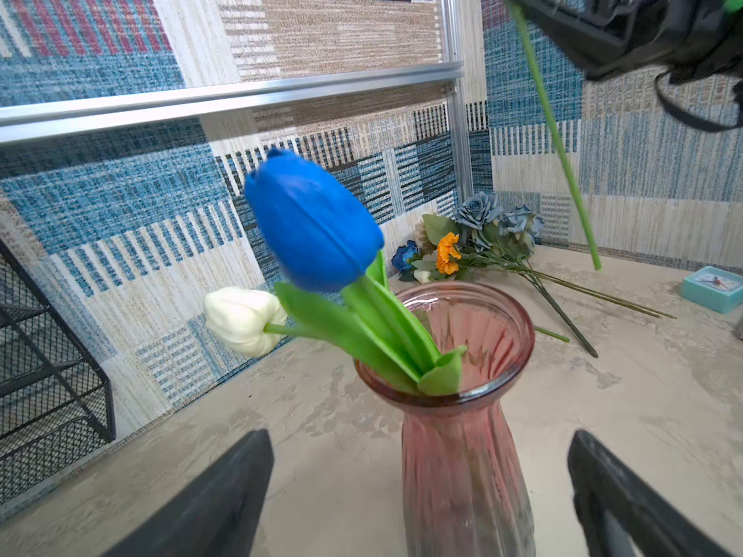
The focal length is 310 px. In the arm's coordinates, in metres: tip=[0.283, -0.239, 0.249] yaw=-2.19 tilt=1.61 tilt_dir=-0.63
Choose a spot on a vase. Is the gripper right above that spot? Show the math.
Vase: pixel (466, 501)
Spot straight below the gripper: below the picture
Error right in the picture: about 0.012 m
Error up in the picture: about 0.050 m
Picture right, in the arm's axes = (cos(yaw), sin(yaw)) = (cos(-2.19), sin(-2.19)) = (-0.580, -0.814)
Picture up, in the arm's axes = (-sin(yaw), cos(yaw)) = (0.814, -0.580)
Move = error right * picture right + error up * picture up = 0.012 * (-0.580, -0.814) + 0.050 * (0.814, -0.580) = (0.034, -0.039) m
Goal = tip + move = (0.283, -0.239) + (0.034, -0.039) = (0.317, -0.278) m
Distance to move = sqrt(0.034^2 + (-0.039)^2) = 0.052 m
Lined up (within 0.02 m)? 0.052 >= 0.02, so no
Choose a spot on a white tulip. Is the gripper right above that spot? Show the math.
White tulip: pixel (240, 310)
Spot straight below the gripper: below the picture
Error right in the picture: about -0.088 m
Error up in the picture: about 0.075 m
Picture right, in the arm's axes = (cos(yaw), sin(yaw)) = (cos(-2.19), sin(-2.19)) = (-0.580, -0.814)
Picture up, in the arm's axes = (-sin(yaw), cos(yaw)) = (0.814, -0.580)
Move = error right * picture right + error up * picture up = -0.088 * (-0.580, -0.814) + 0.075 * (0.814, -0.580) = (0.112, 0.028) m
Goal = tip + move = (0.283, -0.239) + (0.112, 0.028) = (0.395, -0.211) m
Distance to move = sqrt(0.112^2 + 0.028^2) = 0.115 m
Lined up (within 0.02 m)? 0.115 >= 0.02, so no
